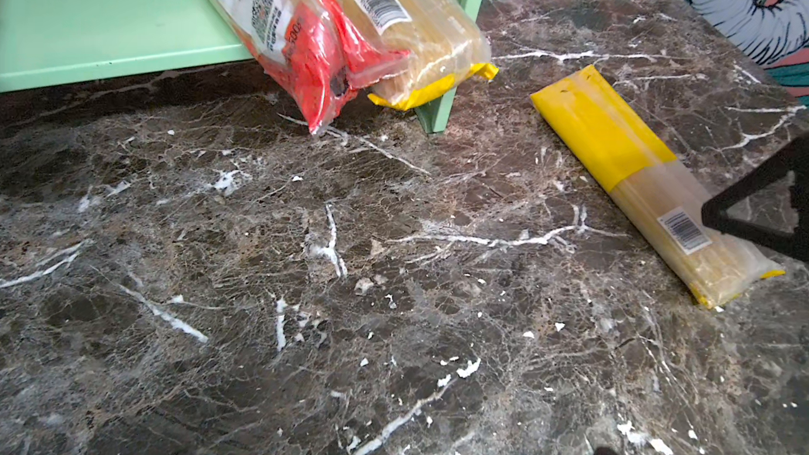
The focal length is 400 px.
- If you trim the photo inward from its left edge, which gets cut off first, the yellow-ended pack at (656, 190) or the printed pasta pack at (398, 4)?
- the printed pasta pack
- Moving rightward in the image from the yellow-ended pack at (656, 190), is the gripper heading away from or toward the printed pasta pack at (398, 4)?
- away from
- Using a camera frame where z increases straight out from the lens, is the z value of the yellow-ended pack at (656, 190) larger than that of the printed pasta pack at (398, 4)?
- yes
